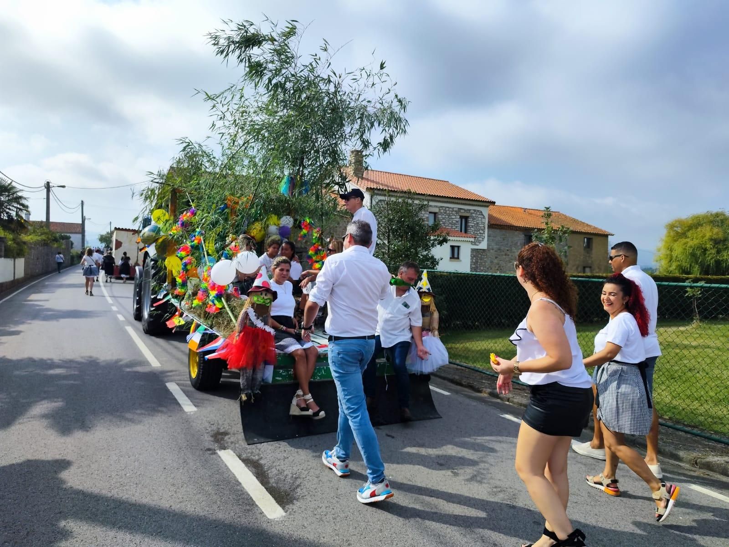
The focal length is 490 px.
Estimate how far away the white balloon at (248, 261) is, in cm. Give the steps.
Endpoints: (234, 262), (260, 262)
True size ≈ 30.5 cm
Size in pixels = 260 - 234 = 26 px
Distance = focal length · true size / size in pixels = 490 · 30.5 / 26 = 574.8 cm
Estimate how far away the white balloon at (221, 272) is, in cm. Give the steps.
Endpoints: (223, 259), (223, 286)
True size ≈ 31.1 cm
Size in pixels = 286 - 259 = 27 px
Distance = focal length · true size / size in pixels = 490 · 31.1 / 27 = 564.4 cm
